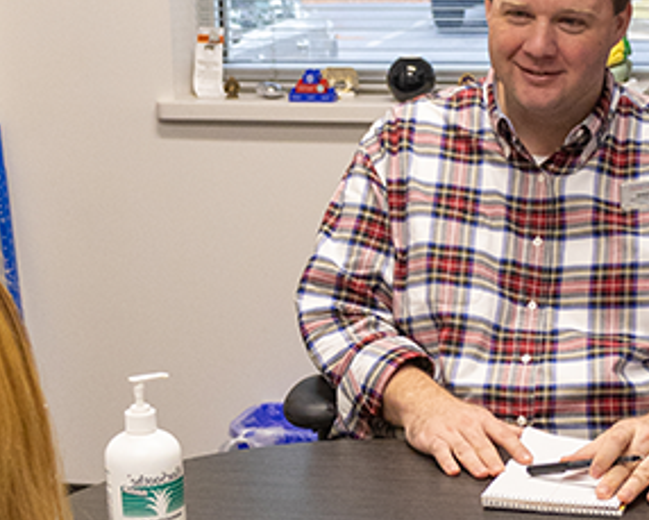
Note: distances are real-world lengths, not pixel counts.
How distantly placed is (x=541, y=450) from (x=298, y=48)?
2265mm

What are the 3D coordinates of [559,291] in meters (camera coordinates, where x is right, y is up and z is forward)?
(0.36, -0.05, 2.12)

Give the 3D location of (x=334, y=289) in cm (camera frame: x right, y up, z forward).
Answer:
(2, -4, 213)

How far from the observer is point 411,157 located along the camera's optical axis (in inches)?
86.8

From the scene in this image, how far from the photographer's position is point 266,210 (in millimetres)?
3554

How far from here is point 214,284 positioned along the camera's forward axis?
11.9ft

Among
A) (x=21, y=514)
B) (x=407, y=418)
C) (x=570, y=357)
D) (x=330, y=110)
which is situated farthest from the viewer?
(x=330, y=110)

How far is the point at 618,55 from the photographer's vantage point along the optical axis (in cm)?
333

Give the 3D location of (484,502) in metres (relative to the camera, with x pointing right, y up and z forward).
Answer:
(0.17, -0.26, 1.47)

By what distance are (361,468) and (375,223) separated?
0.64 m

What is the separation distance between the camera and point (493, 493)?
1472 millimetres

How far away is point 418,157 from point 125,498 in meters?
1.04

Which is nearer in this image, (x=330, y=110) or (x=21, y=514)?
(x=21, y=514)

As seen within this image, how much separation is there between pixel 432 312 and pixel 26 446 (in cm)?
142

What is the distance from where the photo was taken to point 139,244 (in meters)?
3.66

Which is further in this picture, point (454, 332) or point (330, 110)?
point (330, 110)

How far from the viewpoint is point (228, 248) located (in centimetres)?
360

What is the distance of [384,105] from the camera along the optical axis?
3407 millimetres

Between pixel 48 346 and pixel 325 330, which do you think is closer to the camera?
pixel 325 330

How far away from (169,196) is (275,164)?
0.29m

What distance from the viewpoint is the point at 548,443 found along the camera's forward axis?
1.63 meters

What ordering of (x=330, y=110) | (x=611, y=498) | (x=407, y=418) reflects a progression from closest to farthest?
(x=611, y=498) < (x=407, y=418) < (x=330, y=110)

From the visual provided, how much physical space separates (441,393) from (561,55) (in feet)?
1.88
